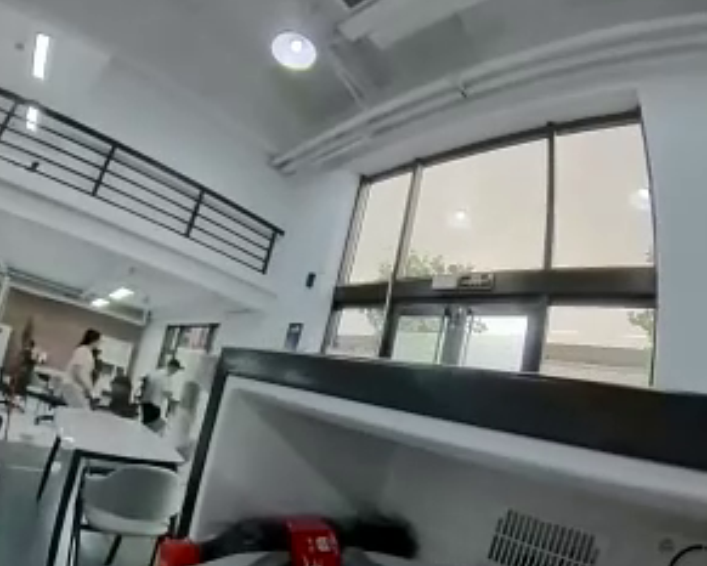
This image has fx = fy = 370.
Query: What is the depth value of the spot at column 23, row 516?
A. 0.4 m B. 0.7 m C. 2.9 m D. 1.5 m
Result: D
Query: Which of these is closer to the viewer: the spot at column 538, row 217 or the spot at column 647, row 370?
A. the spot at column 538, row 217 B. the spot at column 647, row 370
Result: B
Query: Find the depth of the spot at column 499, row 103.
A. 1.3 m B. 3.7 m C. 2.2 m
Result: B
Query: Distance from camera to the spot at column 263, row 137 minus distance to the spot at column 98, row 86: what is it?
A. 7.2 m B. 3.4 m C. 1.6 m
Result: C
